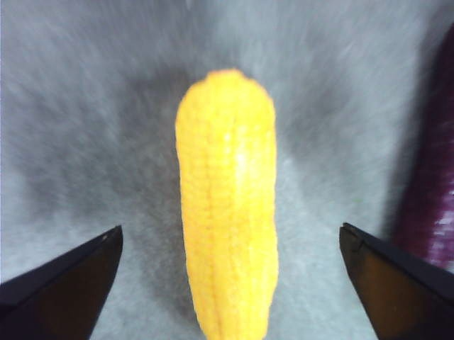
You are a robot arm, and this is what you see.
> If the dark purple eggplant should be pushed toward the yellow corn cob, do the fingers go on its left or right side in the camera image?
Right
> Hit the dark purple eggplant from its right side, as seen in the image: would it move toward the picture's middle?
Yes
